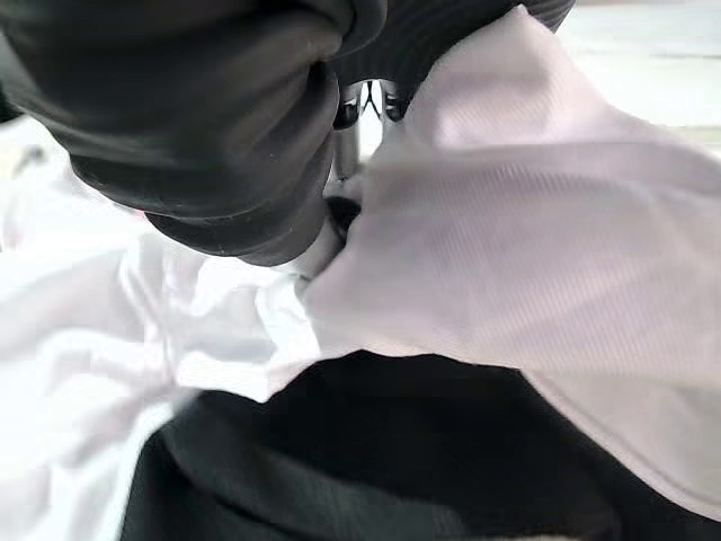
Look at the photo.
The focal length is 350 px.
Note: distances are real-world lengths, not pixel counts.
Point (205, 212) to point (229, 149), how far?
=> 1.4cm
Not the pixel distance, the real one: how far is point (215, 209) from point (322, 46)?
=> 3.5cm
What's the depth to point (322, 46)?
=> 6.5cm
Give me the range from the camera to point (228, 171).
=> 6.5cm
